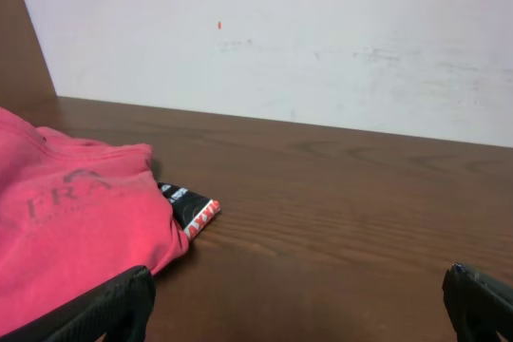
gap between jaw tips and the red fabric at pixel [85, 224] in metres? Just the number. Answer: 0.230
